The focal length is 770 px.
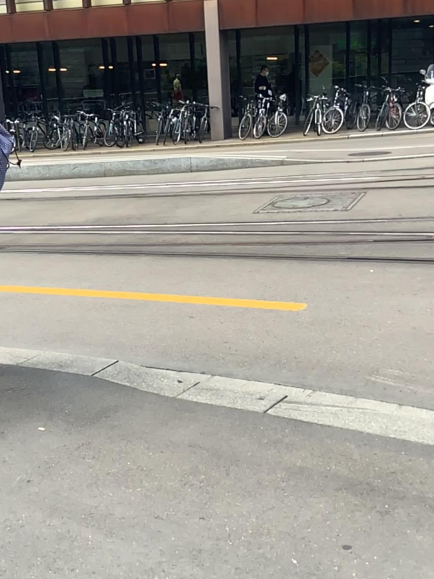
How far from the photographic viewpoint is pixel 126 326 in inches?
193

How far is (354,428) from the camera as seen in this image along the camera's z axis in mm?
3185

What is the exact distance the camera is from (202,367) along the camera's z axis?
405 centimetres

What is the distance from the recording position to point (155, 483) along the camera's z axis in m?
2.82

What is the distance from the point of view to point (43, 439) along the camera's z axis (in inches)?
127

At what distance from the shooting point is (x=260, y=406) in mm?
3460

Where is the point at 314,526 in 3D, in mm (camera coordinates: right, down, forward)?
(316, 763, 2479)

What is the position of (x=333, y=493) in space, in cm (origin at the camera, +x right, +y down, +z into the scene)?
(40, 71, 267)

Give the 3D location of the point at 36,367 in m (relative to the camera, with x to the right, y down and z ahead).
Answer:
(-0.96, 0.41, 4.10)

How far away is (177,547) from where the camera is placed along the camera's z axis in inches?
95.2

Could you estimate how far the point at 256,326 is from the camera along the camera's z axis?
15.3 ft

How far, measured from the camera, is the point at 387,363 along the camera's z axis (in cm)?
394
